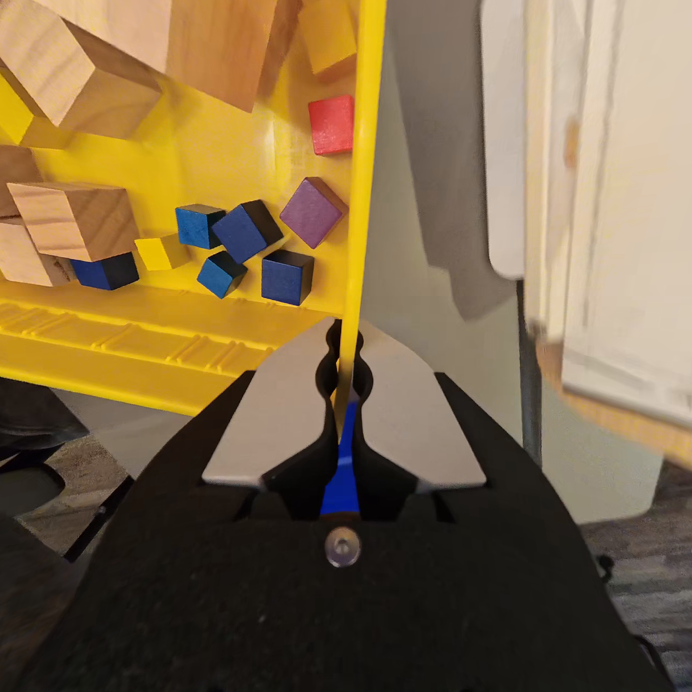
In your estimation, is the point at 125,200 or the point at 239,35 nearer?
the point at 239,35

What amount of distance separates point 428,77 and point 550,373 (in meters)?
0.241

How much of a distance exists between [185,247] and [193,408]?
0.386ft

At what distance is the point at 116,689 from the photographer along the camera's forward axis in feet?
0.118

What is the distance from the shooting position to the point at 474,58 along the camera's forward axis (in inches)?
8.58

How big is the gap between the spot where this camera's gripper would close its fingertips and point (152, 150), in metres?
0.159

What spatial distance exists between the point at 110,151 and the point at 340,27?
15.2 cm

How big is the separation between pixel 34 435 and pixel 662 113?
0.810 meters

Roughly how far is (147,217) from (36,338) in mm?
98

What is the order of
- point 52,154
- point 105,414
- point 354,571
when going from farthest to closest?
point 105,414
point 52,154
point 354,571

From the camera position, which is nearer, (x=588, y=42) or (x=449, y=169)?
(x=588, y=42)

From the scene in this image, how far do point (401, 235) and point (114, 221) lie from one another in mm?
223

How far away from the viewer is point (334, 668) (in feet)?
0.123

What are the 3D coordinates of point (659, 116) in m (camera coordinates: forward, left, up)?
(0.110, -0.118, 0.087)

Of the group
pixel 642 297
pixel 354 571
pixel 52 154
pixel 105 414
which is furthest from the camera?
pixel 105 414

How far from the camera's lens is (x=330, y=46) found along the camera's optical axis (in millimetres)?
129

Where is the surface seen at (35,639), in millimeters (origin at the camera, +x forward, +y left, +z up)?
(298, 318, -301)

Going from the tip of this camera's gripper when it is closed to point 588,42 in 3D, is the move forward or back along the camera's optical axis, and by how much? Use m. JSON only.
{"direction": "back", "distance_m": 0.029}

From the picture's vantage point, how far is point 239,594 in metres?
0.044

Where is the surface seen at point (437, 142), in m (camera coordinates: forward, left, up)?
(0.243, -0.076, 0.171)

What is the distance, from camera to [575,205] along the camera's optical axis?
0.140 m

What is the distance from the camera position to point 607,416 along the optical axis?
0.600 ft

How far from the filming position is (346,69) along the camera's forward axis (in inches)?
5.36

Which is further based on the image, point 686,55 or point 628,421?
point 628,421

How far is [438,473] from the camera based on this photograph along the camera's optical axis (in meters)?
0.065

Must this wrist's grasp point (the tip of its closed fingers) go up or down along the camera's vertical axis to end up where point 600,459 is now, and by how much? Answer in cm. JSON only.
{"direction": "down", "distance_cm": 16.7}

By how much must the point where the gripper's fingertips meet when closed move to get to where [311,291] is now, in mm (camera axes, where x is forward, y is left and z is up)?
(47, 22, 26)
